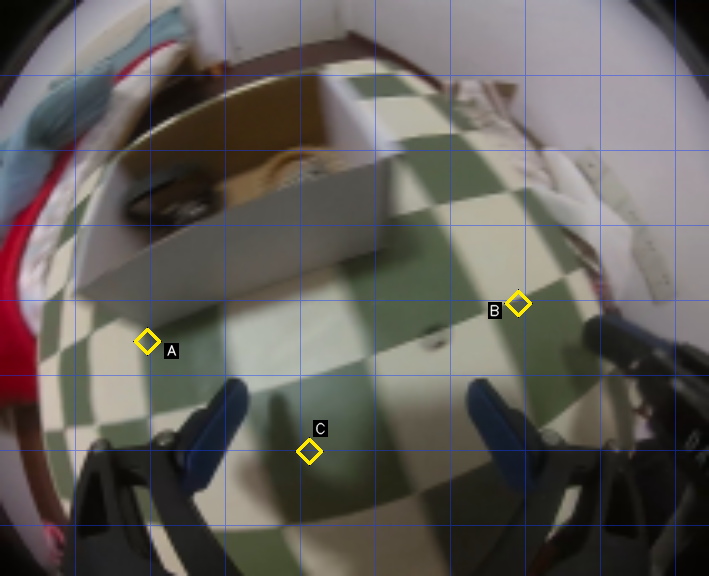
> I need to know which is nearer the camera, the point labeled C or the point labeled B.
The point labeled C.
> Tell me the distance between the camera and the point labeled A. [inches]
Approximately 5.9 in.
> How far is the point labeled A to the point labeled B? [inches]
Approximately 10.1 in.
